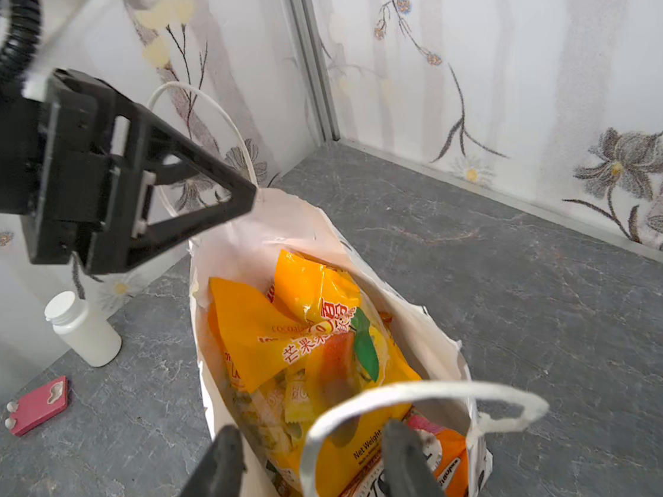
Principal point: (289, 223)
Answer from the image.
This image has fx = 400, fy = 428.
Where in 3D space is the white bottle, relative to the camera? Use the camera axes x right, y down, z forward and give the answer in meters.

-0.294, 0.130, 0.521

